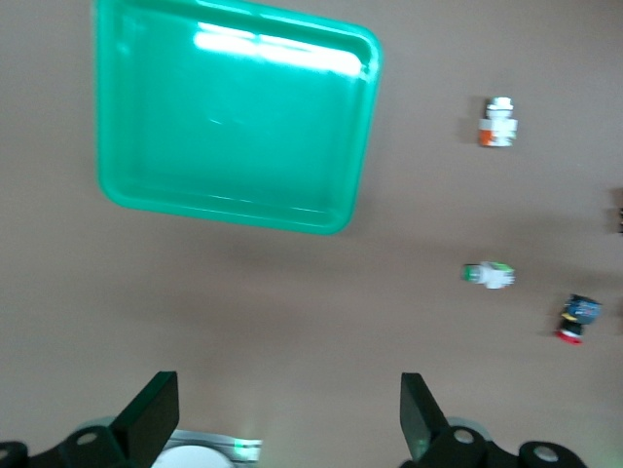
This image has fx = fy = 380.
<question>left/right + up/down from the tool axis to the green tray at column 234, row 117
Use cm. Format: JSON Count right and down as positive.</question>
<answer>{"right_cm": -9.6, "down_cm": -19.0}</answer>
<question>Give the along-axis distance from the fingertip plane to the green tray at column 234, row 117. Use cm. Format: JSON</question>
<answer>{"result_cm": 34.6}</answer>
